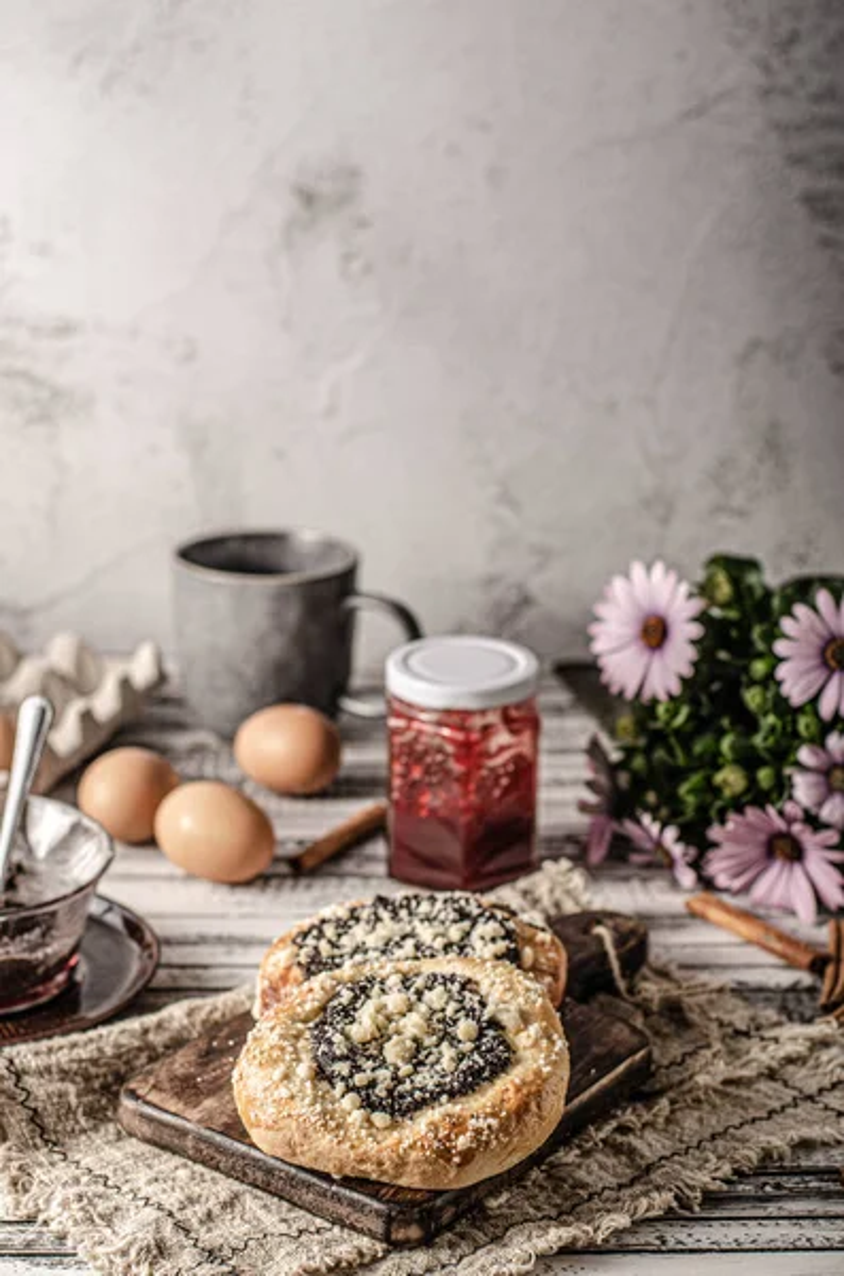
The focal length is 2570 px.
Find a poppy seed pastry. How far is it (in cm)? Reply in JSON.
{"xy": [407, 1072], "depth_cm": 81.8}
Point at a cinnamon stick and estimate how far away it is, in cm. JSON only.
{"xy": [757, 932], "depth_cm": 97.9}
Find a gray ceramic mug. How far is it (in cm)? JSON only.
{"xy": [271, 624], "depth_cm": 113.8}
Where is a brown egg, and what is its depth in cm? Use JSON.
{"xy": [215, 832], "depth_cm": 101.3}
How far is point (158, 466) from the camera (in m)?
1.26
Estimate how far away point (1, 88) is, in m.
1.20
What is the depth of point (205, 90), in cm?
120.2
